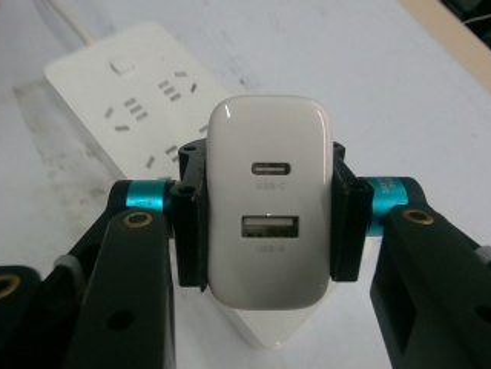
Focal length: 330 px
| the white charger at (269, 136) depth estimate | 0.095 m. |
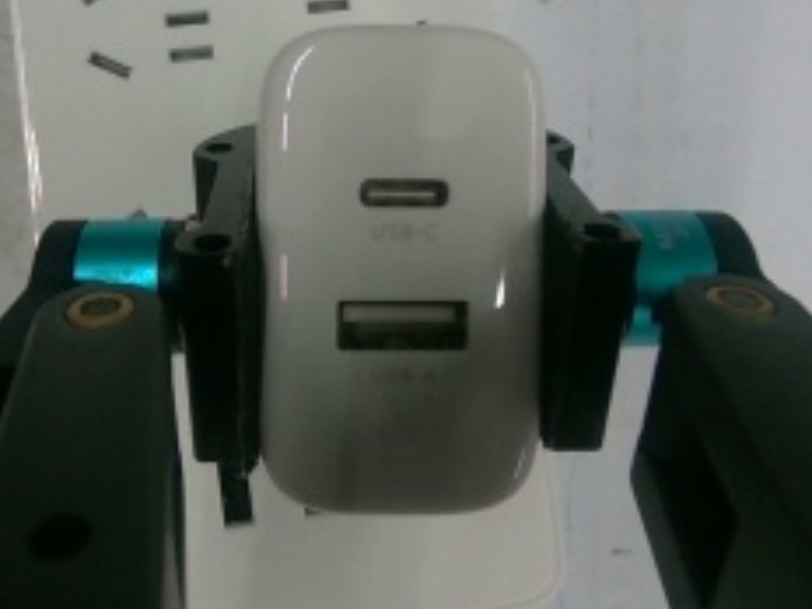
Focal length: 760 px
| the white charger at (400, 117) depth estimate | 0.095 m. |
